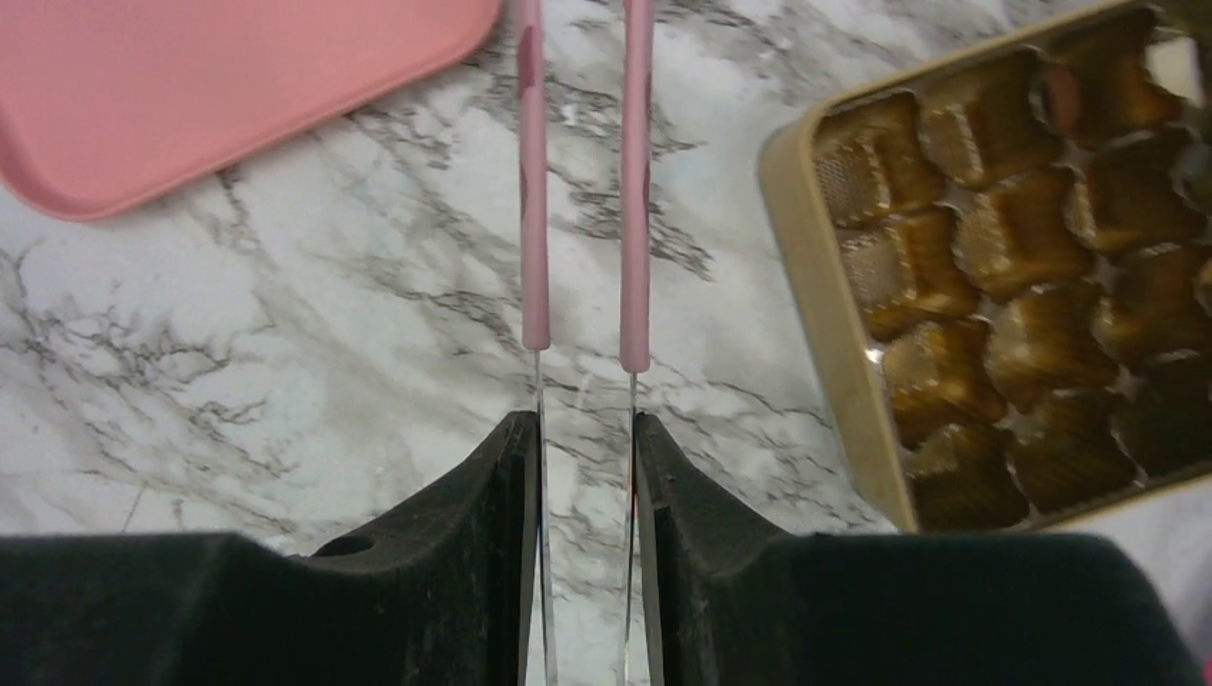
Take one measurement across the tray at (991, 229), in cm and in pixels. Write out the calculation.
Real size ≈ 17.8 cm
Opposite edges: (947, 59), (1092, 511)
Size in pixels = √((1092 − 947)² + (511 − 59)²) = 475 px
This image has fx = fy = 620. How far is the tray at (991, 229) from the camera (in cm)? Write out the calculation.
Depth = focal length × real size ÷ size in pixels = 620 × 17.8 ÷ 475 = 23.2 cm
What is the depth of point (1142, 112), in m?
0.222
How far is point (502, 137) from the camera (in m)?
0.263
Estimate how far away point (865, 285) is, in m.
0.268
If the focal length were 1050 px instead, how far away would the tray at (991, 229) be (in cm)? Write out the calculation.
Depth = focal length × real size ÷ size in pixels = 1050 × 17.8 ÷ 475 = 39.3 cm
